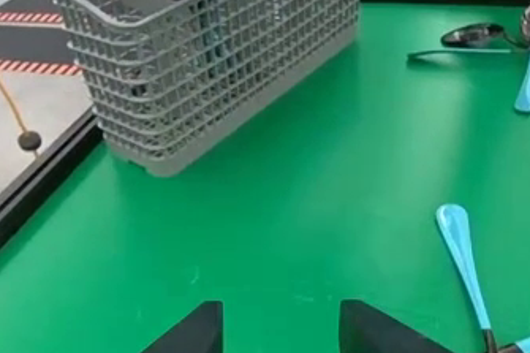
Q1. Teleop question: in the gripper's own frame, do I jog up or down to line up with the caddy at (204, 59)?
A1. Up

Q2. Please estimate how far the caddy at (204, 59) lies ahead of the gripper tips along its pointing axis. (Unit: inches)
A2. ~13.5 in

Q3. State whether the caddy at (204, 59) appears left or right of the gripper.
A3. Left

